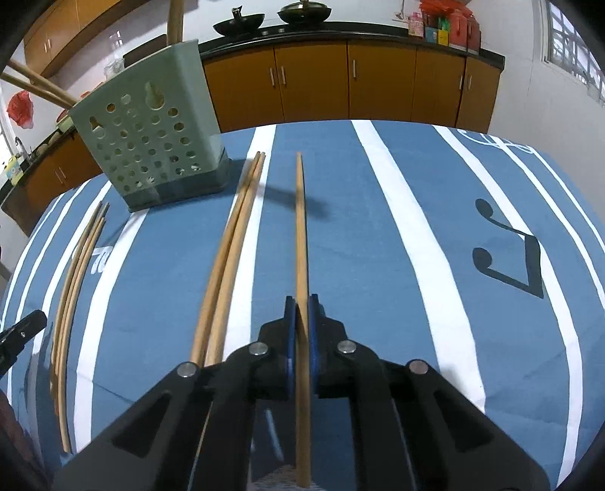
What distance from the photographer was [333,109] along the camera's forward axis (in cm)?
115.7

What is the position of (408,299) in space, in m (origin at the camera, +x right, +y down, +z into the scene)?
(0.064, 0.032, 0.126)

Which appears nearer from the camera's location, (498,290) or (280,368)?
(280,368)

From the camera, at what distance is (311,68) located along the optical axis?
95.3 centimetres

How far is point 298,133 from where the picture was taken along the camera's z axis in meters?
0.267

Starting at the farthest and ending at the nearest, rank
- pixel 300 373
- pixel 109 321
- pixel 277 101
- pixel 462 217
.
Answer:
1. pixel 277 101
2. pixel 462 217
3. pixel 109 321
4. pixel 300 373

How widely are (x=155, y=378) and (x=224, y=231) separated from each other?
0.120 m

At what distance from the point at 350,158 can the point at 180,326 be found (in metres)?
0.212

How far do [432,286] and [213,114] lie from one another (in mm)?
233

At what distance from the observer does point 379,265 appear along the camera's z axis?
5.64 inches

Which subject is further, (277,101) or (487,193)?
(277,101)

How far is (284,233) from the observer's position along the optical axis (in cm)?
16.6

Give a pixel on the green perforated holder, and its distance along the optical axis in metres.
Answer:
(151,151), 0.161 metres

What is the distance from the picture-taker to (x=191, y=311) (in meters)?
0.133

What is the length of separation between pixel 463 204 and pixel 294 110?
1231mm

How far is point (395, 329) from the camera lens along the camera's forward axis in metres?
0.116

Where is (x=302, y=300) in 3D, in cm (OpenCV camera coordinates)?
(0.1, 3.1, 13.1)

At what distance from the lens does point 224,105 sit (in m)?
1.064
